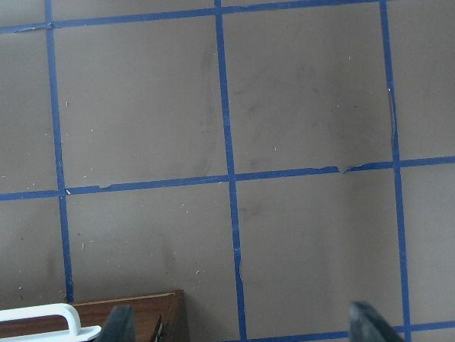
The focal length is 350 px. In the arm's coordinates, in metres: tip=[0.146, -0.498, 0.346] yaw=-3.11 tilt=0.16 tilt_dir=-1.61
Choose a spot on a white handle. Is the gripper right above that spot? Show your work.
White handle: at (75, 335)
Going straight down, the gripper lands at: (221, 237)
Offset right in the picture ≈ -0.159 m
Offset up in the picture ≈ -0.088 m
Picture right, in the arm's axes = (cos(yaw), sin(yaw)) = (cos(-3.11), sin(-3.11)) = (-1.000, -0.032)
Picture up, in the arm's axes = (-sin(yaw), cos(yaw)) = (0.032, -1.000)
Move = offset right × picture right + offset up × picture up = -0.159 × (-1.000, -0.032) + (-0.088) × (0.032, -1.000) = (0.156, 0.093) m
Goal = tip + move = (0.146, -0.498) + (0.156, 0.093) = (0.302, -0.405) m
Length of the move = √(0.156² + 0.093²) = 0.182 m
Lined up (within 0.02 m)? 0.182 ≥ 0.02, so no
